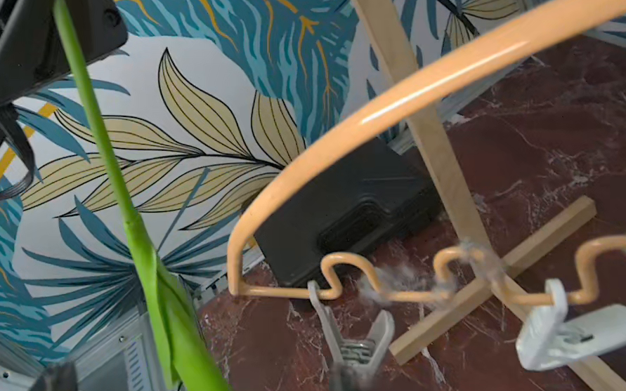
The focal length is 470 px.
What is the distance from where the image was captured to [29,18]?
118mm

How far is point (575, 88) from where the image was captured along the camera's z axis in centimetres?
75.0

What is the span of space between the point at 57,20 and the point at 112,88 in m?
0.52

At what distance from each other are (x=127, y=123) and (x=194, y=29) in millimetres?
158

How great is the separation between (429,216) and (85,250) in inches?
20.07

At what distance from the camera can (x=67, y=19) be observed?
0.416 ft

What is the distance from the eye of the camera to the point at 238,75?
683 millimetres

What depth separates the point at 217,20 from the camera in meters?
0.62

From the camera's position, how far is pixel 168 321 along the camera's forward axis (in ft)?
0.59

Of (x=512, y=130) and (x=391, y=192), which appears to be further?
(x=512, y=130)

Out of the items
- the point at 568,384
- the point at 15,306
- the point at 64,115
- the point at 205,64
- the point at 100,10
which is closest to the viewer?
the point at 100,10

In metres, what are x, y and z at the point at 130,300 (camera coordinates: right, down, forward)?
(-0.321, 0.172, 0.810)

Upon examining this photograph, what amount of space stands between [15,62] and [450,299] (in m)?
0.57

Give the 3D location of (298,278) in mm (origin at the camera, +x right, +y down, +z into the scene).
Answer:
(-25, 98, 657)

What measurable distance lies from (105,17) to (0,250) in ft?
2.07

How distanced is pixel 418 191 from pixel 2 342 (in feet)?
2.26

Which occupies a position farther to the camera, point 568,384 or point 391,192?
point 391,192

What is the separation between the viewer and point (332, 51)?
740mm

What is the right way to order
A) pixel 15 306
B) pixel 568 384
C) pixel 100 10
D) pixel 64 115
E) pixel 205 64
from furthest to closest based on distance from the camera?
pixel 15 306 → pixel 205 64 → pixel 64 115 → pixel 568 384 → pixel 100 10

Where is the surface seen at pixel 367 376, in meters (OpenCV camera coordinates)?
(0.048, 0.173, 0.559)

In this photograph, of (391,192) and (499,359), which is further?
(391,192)

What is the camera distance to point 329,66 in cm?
75.1

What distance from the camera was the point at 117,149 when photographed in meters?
0.65
